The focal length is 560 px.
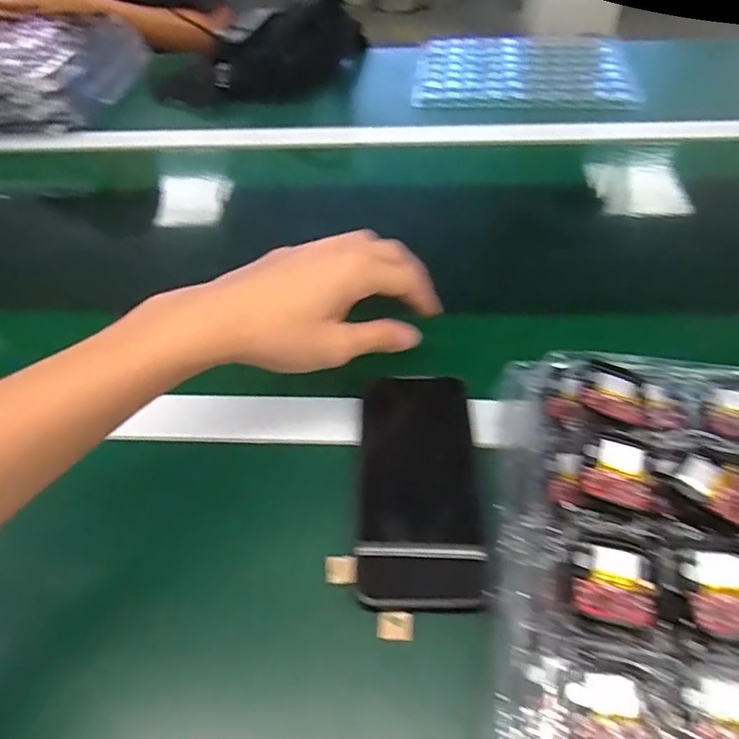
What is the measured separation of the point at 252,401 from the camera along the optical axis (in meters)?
0.438

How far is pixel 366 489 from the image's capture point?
0.361 m

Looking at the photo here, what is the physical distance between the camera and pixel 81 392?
0.859ft

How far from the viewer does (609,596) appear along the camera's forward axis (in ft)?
0.814

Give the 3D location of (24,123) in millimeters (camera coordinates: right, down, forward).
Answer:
(-456, -325, 744)

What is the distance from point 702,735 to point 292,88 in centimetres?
88.4

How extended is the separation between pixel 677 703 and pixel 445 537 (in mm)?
135

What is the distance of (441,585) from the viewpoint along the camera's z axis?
315 millimetres

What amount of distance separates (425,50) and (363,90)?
118mm

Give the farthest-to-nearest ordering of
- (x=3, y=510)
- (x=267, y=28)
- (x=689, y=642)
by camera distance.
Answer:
(x=267, y=28) → (x=3, y=510) → (x=689, y=642)

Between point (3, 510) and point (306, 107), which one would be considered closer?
point (3, 510)

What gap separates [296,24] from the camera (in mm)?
777

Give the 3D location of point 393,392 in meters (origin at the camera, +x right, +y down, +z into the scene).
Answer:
(0.017, 0.016, 0.406)

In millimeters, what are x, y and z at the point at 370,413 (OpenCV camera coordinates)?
(1, 31, 398)

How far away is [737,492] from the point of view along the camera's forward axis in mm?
279

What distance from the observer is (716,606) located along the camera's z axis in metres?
0.243

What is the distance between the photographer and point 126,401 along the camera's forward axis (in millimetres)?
284

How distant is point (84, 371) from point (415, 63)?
0.796 m

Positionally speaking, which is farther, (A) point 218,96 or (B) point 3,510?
(A) point 218,96

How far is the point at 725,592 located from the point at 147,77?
94.8 centimetres

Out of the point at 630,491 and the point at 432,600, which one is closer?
the point at 630,491

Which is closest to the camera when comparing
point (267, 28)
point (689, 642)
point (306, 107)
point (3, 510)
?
point (689, 642)

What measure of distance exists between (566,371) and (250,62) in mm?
676
